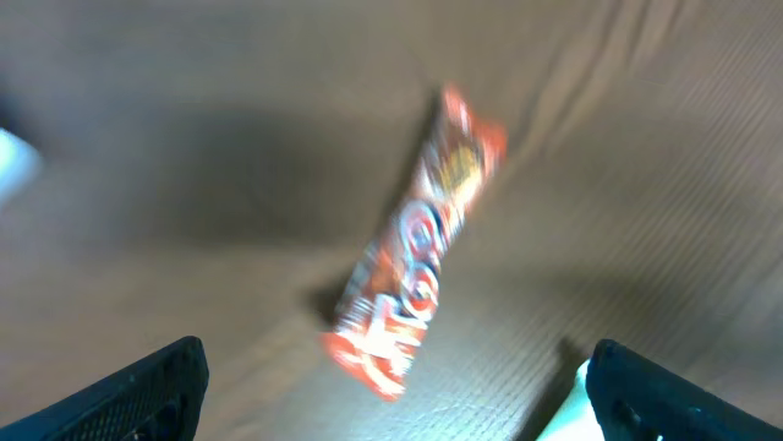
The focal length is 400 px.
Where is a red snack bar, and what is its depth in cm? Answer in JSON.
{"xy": [416, 245], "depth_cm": 23.4}
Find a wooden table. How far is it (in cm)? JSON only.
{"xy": [184, 147], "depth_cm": 23.6}
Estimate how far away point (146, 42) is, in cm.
24.6
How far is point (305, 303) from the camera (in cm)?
22.7
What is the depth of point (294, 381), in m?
0.218
